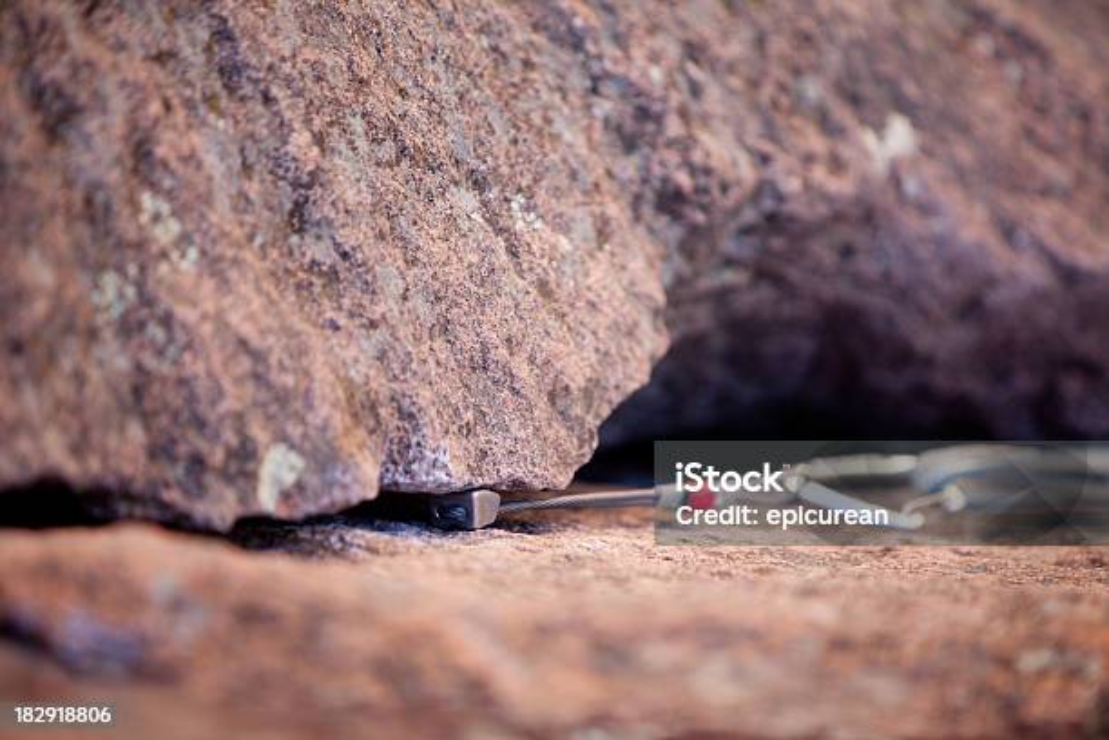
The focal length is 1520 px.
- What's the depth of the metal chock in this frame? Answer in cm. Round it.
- Its depth is about 43 centimeters.
